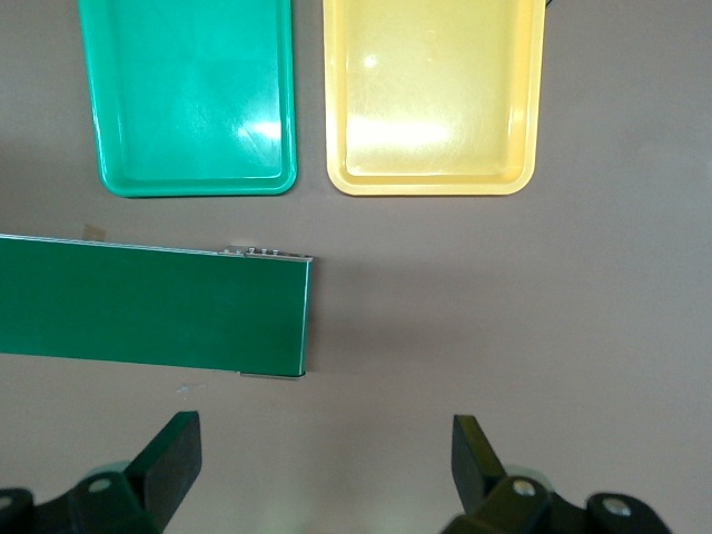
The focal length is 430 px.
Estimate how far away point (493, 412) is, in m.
0.64
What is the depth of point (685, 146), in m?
0.57
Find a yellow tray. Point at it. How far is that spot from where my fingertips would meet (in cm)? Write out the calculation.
Where the fingertips would meet: pixel (330, 425), depth ≈ 16.4 cm
Yellow tray: pixel (434, 78), depth ≈ 54.8 cm
Forward = object depth - fingertip depth = 54.8 - 16.4 = 38.4 cm
Right of the fingertips ≈ 10.7 cm
Down from the fingertips ≈ -30.3 cm
Distance = √(forward² + right² + down²) = √(38.4² + 10.7² + (-30.3)²) = 50.1 cm
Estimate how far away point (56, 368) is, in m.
0.62
